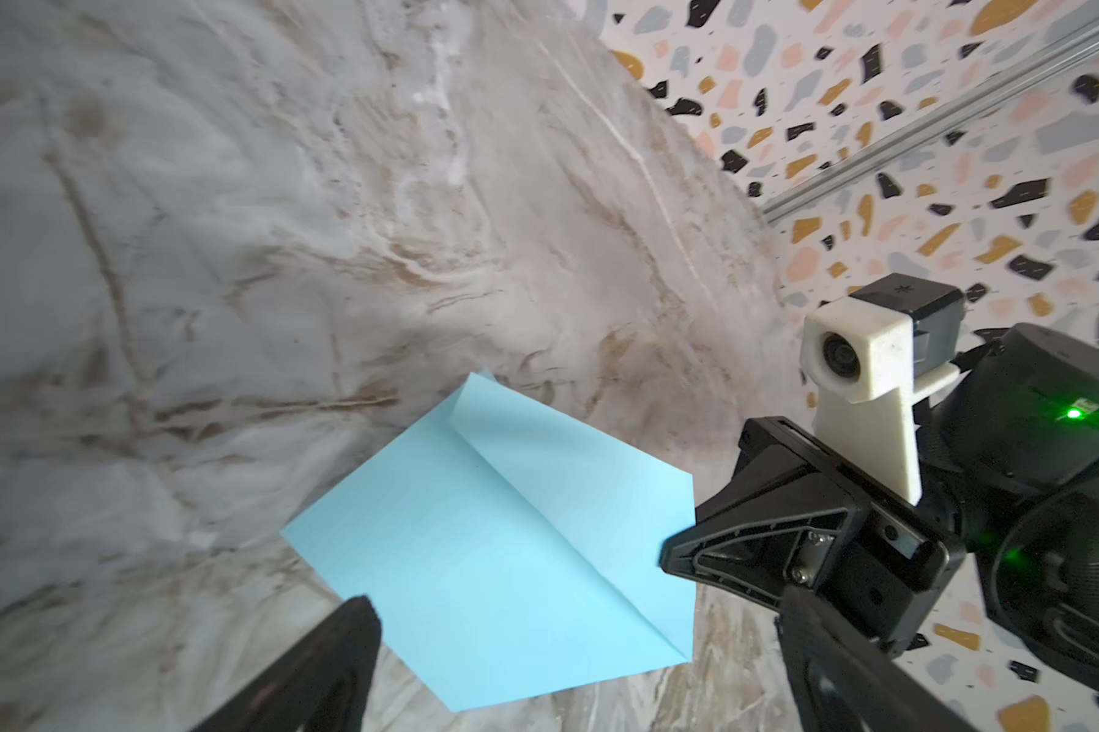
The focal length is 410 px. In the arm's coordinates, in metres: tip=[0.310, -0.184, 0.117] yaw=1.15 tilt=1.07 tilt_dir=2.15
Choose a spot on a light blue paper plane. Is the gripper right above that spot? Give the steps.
Light blue paper plane: pixel (499, 528)
Going straight down, the gripper lands at: (423, 602)
Error right in the picture ≈ 0.008 m
Error up in the picture ≈ 0.022 m
Picture right, in the arm's axes = (cos(yaw), sin(yaw)) = (cos(1.15), sin(1.15)) = (0.408, 0.913)
Picture up, in the arm's axes = (-sin(yaw), cos(yaw)) = (-0.913, 0.408)
Move = error right * picture right + error up * picture up = 0.008 * (0.408, 0.913) + 0.022 * (-0.913, 0.408) = (-0.017, 0.016) m
New position = tip + move = (0.310, -0.184) + (-0.017, 0.016) = (0.293, -0.168) m
Distance to move = sqrt((-0.017)^2 + 0.016^2) = 0.023 m
Lined up (within 0.02 m)? 0.023 >= 0.02, so no
